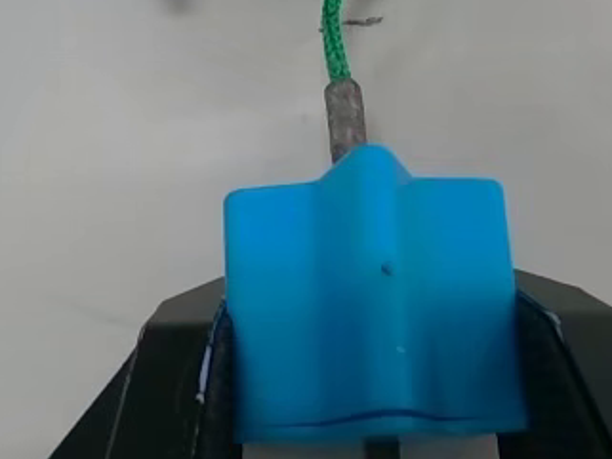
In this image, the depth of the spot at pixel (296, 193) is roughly 8.5 centimetres.
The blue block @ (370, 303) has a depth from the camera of 7.5 centimetres.
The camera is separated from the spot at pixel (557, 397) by 7.0 centimetres.
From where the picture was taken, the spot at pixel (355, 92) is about 10.8 centimetres away.
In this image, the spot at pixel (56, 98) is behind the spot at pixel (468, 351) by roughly 3.8 centimetres.
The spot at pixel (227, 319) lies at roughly 8.1 centimetres from the camera.
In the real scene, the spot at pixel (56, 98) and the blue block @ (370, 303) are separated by 6.8 centimetres, point to point.
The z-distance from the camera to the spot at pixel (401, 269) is 7.7 centimetres.
